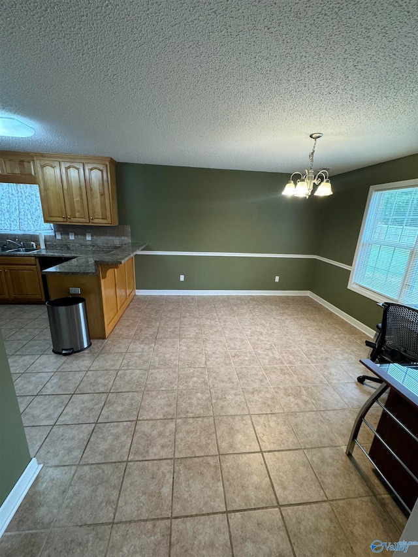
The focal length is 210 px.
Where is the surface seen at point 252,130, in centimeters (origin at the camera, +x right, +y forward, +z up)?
(44, 212, 149)

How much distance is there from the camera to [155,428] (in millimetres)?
1641

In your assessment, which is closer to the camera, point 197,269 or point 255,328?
point 255,328

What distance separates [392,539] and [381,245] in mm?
3162

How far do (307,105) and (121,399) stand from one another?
2853 mm

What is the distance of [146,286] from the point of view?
441cm

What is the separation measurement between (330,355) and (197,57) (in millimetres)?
3110

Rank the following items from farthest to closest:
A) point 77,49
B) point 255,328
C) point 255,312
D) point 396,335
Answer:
point 255,312
point 255,328
point 396,335
point 77,49

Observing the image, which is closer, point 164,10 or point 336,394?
point 164,10

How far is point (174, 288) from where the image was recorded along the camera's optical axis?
447 centimetres

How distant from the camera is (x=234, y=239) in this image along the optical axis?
171 inches

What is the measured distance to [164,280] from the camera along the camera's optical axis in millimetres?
4402

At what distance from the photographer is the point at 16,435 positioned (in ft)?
3.86

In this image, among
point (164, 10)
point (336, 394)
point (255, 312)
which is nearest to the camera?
point (164, 10)

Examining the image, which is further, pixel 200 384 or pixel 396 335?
pixel 200 384

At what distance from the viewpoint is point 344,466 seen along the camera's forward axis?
56.9 inches

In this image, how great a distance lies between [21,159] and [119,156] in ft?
5.07

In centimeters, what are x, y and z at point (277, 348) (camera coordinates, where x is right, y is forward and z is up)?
(92, 279, -93)

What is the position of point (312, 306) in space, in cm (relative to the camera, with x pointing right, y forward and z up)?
(209, 423, -57)

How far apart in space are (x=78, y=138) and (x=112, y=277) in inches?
69.9

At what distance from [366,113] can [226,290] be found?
3.45 metres

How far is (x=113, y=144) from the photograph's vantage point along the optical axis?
275cm

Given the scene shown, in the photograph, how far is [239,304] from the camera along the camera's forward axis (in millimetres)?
4184
